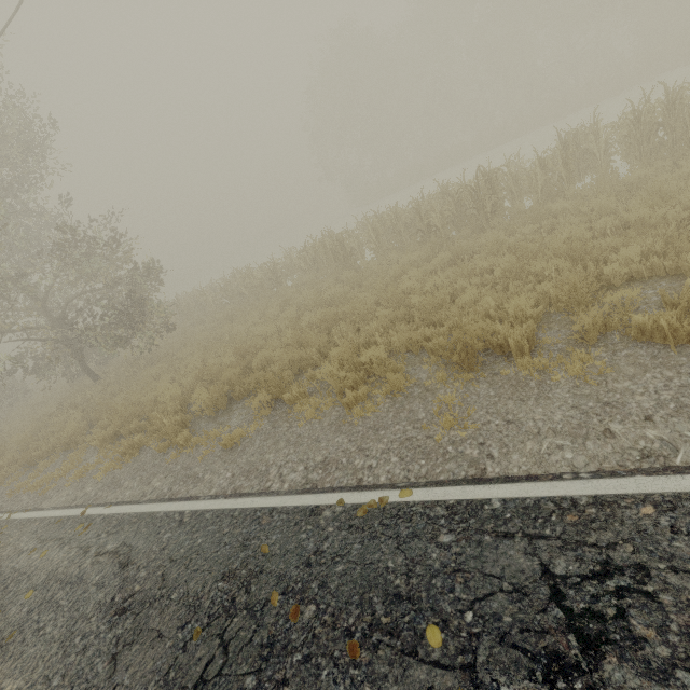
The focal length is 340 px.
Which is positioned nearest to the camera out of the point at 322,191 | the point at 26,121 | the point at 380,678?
the point at 380,678

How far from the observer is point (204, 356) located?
1220 centimetres

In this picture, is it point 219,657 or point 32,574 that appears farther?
point 32,574

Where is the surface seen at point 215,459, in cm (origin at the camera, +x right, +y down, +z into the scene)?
(-244, 215, 647)

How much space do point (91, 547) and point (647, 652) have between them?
690 cm

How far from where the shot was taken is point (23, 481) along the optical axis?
10.3 metres

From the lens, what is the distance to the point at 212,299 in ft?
66.3

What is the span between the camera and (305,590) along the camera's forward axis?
10.8ft

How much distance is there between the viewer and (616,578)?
7.80 feet

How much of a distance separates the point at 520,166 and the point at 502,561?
14937 mm

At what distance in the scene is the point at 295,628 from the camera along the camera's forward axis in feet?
9.89

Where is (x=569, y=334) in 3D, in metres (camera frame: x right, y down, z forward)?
(3.28, -0.15, 5.04)

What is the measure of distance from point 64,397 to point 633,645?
2130cm

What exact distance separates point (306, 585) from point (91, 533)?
4.77 meters

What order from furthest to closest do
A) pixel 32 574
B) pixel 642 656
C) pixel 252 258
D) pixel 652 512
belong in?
pixel 252 258 > pixel 32 574 > pixel 652 512 > pixel 642 656

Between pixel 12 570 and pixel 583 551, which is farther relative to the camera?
pixel 12 570

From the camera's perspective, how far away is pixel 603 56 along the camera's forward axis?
3089 cm

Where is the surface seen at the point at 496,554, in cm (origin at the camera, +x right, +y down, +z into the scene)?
(125, 172, 284)

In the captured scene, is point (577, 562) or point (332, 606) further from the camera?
point (332, 606)

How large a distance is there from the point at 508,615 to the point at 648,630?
0.79 metres

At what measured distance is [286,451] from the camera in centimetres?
570

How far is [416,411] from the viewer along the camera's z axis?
16.7ft
